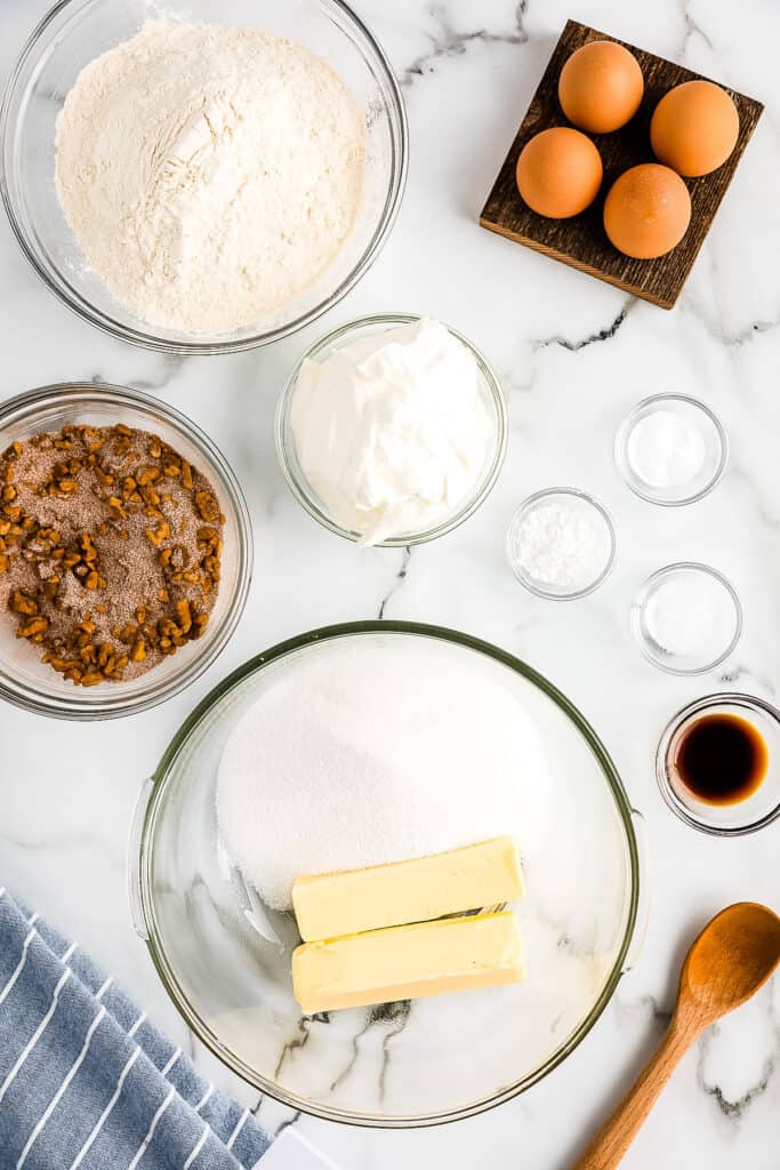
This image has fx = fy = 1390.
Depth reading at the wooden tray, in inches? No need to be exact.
About 29 inches.
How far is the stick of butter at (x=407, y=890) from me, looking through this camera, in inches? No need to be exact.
Close to 27 inches.
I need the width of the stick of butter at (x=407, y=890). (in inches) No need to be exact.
My estimate is 1 inch.
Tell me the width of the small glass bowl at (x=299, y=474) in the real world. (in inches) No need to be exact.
It measures about 5 inches.
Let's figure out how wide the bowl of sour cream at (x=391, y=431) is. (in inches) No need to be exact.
About 5 inches, judging by the image.
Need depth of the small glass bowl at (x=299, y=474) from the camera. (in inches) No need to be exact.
About 29 inches.
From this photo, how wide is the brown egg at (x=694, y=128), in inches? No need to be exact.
It measures about 2 inches.
